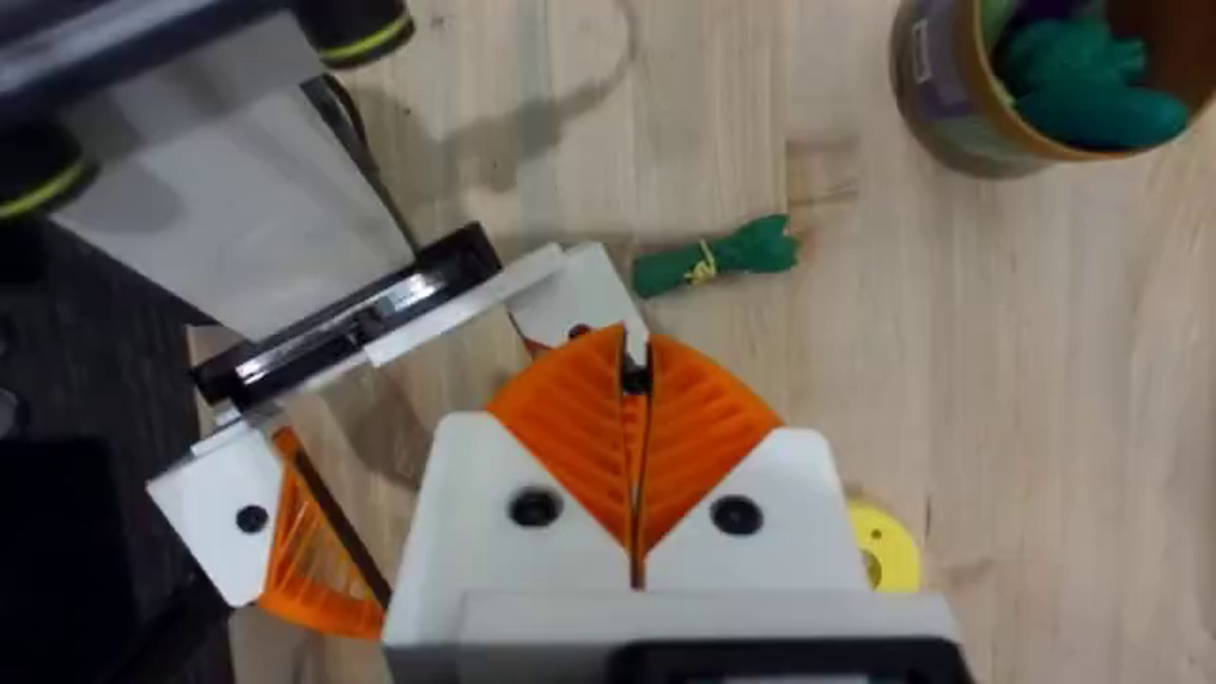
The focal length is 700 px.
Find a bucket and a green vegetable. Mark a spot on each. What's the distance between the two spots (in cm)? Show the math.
Bucket: at (1028, 86), depth: about 38.0 cm
Green vegetable: at (719, 257), depth: about 40.8 cm
Gap in the image plane: about 18.9 cm
Depth gap = 40.8 - 38.0 = 2.8 cm
Straight-line distance = sqrt(gap in the image plane^2 + depth gap^2) = sqrt(18.9^2 + 2.8^2) = 19.1 cm
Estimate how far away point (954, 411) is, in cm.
45.1
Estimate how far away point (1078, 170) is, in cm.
44.3
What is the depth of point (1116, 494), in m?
0.47
